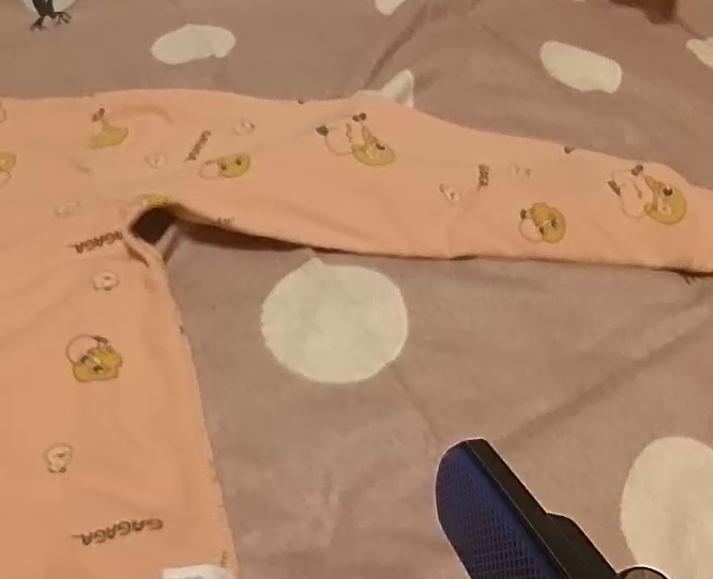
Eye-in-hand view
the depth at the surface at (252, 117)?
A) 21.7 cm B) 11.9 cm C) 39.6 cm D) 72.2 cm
C)
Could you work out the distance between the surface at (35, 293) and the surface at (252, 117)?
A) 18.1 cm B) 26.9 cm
A)
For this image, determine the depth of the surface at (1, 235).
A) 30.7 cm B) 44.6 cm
A)
